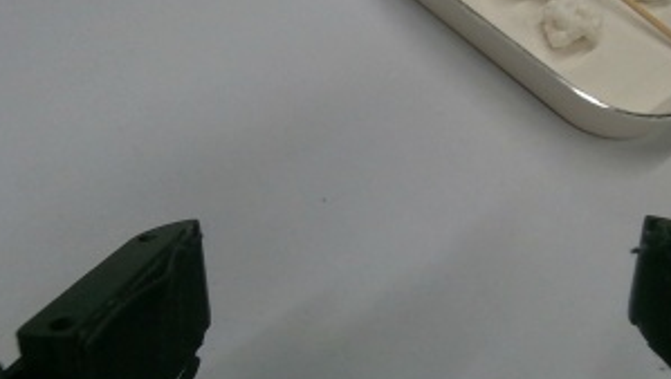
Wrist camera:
- Check whether the distance from the camera to the tray located at [519, 52] exceeds 12 in. Yes or no?
= No.
- Report the depth value at the spot at [526, 142]. (Unit: inches) Just the number.
= 6.7
- For this image, is the camera closer to the spot at [364, 68] or not, when compared with the spot at [37, 283]? Yes or no?
= No.
